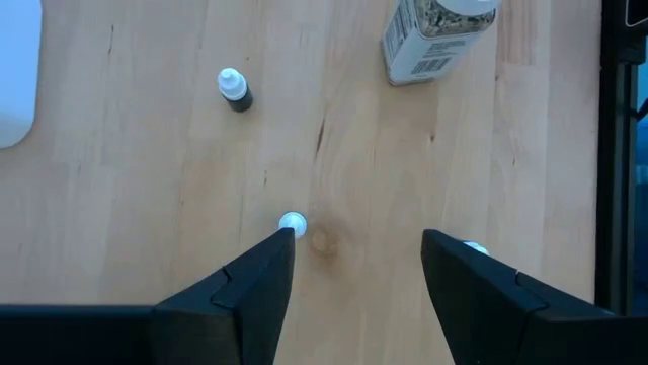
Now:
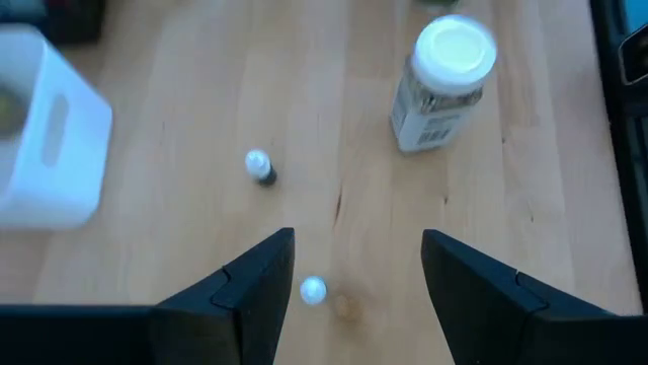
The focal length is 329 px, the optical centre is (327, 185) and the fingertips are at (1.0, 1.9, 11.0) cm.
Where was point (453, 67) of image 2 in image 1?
out of view
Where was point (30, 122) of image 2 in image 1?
out of view
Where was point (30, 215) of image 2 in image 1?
out of view
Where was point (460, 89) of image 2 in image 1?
[472, 9]
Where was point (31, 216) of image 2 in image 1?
out of view
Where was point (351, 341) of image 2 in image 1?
[328, 276]
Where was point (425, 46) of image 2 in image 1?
out of view
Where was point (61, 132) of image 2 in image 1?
out of view
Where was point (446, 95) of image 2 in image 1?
[456, 15]
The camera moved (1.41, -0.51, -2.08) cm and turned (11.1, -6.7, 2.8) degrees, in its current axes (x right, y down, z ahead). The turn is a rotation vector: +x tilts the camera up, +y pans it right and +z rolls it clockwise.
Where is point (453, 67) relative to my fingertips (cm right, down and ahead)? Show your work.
Match in image 1: out of view, so can't triangulate
Depth ≈ 18.0 cm
Right of the camera = (x − centre x) × depth / focal length = (453 − 327) × 18.0 / 329 = 6.9 cm
Down from the camera = (y − centre y) × depth / focal length = (67 − 185) × 18.0 / 329 = -6.5 cm
From the fingertips = (right, down, depth) − fingertips = (6.9, -6.5, 18.0) − (1.0, 1.9, 11.0) = (5.9, -8.4, 7.0) cm
Between the fingers? no
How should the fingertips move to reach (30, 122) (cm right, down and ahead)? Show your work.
Match in image 1: out of view, so can't triangulate
Depth ≈ 21.8 cm
Right of the camera ≈ -19.9 cm
Down from the camera ≈ -4.3 cm
From the fingertips = (right, down, depth) − fingertips = (-19.9, -4.3, 21.8) − (1.0, 1.9, 11.0) = (-20.9, -6.2, 10.8) cm
Between the fingers? no
